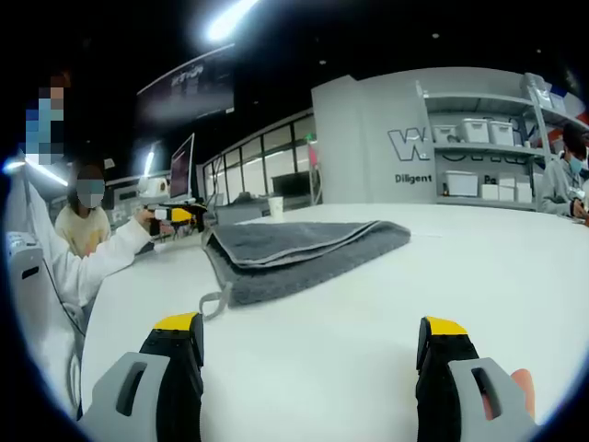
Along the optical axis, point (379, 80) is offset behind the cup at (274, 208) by 1227mm.
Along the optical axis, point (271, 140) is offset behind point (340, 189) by 1346mm.
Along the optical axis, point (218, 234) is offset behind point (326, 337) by 237mm.
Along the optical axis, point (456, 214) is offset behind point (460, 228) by 182mm.
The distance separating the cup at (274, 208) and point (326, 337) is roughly 761mm.
